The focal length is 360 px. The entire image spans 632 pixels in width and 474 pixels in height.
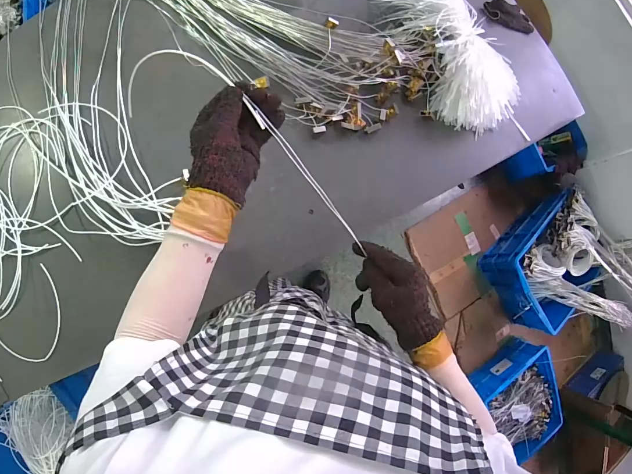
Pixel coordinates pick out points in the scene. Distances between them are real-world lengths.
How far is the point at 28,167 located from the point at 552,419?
2.091m

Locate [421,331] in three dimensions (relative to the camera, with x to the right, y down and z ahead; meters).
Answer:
(0.133, 0.114, 0.419)

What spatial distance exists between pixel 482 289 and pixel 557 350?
556mm

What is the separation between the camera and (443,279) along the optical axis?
4.811 ft

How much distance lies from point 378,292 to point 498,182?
53.58 inches

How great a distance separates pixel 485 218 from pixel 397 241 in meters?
0.466

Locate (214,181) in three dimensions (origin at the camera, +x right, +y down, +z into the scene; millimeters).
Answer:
(-106, -59, 362)

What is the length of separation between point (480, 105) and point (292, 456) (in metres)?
0.706

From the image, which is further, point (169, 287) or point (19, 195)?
point (19, 195)

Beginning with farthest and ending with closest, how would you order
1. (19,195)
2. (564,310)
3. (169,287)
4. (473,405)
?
(564,310), (19,195), (473,405), (169,287)

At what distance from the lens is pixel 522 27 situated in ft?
2.488

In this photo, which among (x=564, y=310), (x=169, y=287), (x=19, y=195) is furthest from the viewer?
(x=564, y=310)

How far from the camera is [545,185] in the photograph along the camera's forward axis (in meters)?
1.325

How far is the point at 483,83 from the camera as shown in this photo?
2.008 feet

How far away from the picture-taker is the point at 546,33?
1007mm

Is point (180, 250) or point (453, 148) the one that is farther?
point (453, 148)

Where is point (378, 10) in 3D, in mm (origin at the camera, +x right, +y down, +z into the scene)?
(172, -545, 733)

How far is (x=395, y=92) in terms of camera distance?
27.82 inches

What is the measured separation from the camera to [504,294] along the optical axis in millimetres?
1371

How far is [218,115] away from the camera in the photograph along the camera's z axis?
37.2cm

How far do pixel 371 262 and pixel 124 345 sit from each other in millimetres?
317

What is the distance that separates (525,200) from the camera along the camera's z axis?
1.426m

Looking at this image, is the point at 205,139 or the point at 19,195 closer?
the point at 205,139
